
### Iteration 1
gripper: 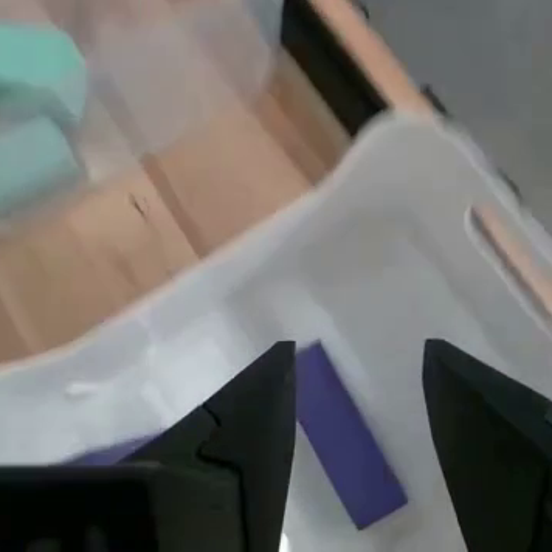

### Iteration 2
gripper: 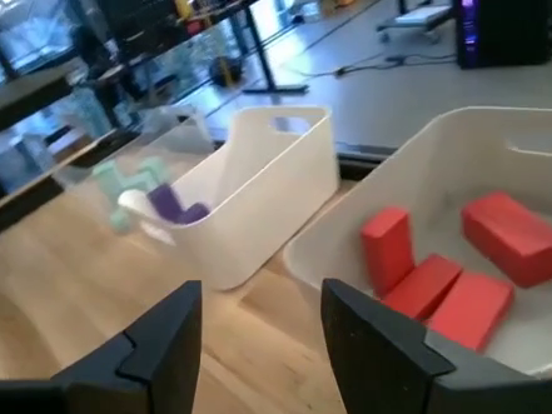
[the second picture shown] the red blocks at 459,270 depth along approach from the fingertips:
141 mm.
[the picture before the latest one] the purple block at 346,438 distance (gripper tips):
112 mm.
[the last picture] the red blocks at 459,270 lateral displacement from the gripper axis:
Right 139 mm.
